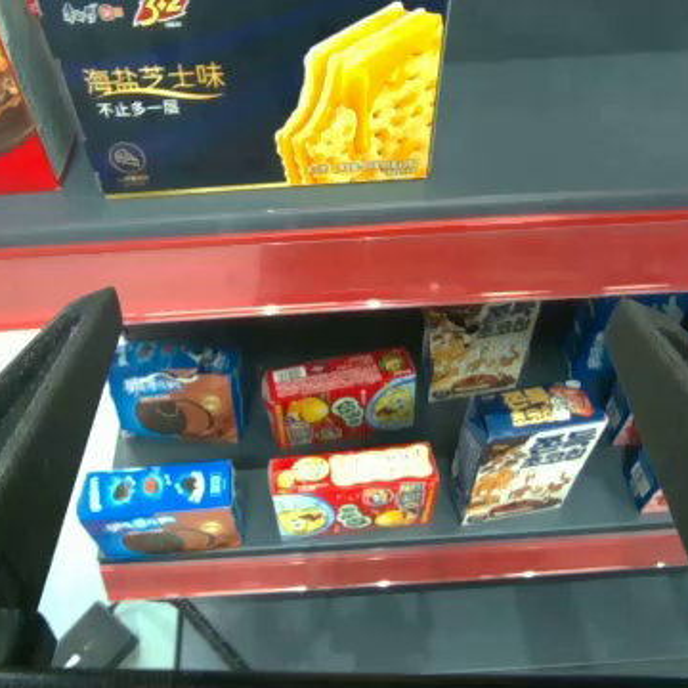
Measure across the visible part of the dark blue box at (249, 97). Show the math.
True span ~ 15.6 cm
Edge pixels: (73, 97), (436, 97)
Span in pixels = 436 - 73 = 363 px
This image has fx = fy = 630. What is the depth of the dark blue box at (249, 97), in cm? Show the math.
Depth = focal length * true span / span in pixels = 630 * 15.6 / 363 = 27.1 cm
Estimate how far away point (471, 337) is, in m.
0.614
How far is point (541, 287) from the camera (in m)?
0.311
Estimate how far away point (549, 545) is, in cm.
61.2
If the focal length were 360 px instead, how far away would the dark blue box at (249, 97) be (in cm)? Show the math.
Depth = focal length * true span / span in pixels = 360 * 15.6 / 363 = 15.5 cm
